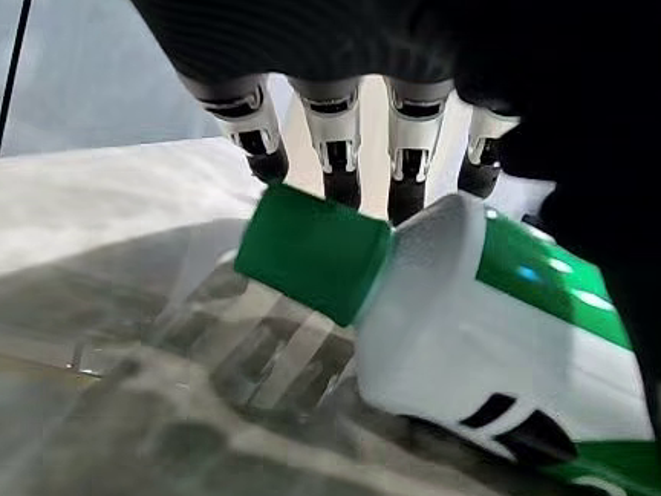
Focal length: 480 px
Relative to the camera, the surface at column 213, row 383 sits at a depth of 0.13 m.
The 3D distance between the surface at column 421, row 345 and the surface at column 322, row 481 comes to 0.04 m.
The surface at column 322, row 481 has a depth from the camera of 0.11 m.
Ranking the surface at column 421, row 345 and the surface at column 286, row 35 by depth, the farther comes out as the surface at column 421, row 345.
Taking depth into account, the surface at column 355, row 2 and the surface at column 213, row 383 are 0.10 m apart.
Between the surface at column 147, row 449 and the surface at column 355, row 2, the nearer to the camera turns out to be the surface at column 355, row 2.
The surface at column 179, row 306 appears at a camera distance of 0.16 m.
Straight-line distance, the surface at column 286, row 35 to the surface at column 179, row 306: 0.10 m.
